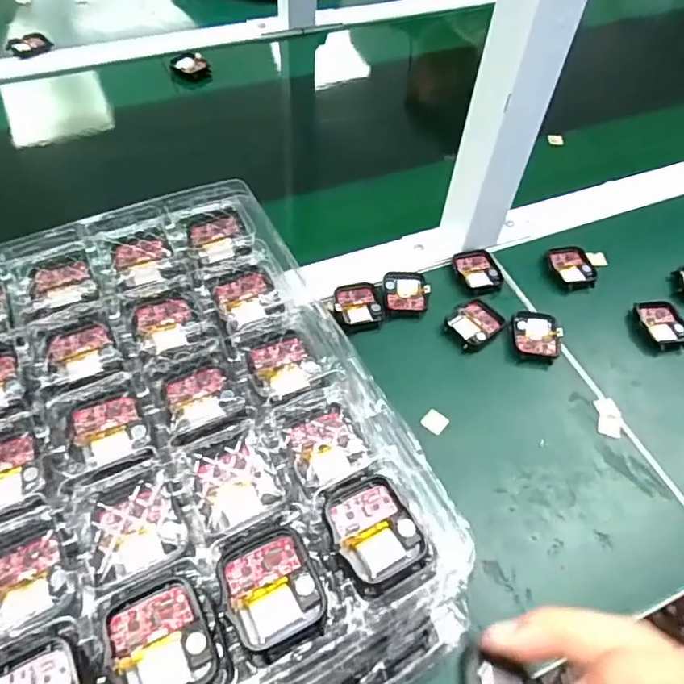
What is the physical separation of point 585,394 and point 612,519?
97 millimetres

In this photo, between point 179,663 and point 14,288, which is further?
point 14,288

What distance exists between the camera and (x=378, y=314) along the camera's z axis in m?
0.453

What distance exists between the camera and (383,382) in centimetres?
42.8

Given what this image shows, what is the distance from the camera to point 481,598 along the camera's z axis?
34.0 centimetres

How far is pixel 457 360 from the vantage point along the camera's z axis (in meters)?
0.437

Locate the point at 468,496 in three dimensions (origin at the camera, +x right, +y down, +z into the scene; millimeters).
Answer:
(86, 105, 378)

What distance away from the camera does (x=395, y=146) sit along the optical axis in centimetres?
144.7

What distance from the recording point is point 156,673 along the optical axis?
21.4 centimetres

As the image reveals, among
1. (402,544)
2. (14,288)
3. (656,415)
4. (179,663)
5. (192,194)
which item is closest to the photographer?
(179,663)

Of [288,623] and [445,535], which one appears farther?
[445,535]

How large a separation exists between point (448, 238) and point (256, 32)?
1.484ft

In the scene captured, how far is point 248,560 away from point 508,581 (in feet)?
0.623

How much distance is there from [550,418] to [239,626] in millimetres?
278

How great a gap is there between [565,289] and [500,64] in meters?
0.201

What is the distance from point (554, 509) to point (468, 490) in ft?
0.191

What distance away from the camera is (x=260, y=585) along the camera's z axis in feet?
0.759

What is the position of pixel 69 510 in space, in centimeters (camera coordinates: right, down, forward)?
(-12.5, 7.8, 25.5)

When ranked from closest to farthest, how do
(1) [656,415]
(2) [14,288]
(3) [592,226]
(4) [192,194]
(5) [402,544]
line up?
(5) [402,544] → (2) [14,288] → (4) [192,194] → (1) [656,415] → (3) [592,226]

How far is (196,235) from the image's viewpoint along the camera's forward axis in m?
0.370

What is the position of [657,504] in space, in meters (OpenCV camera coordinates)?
(0.217, 0.112, 0.381)

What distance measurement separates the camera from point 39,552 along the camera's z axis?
9.83 inches

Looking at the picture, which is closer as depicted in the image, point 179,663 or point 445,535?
point 179,663
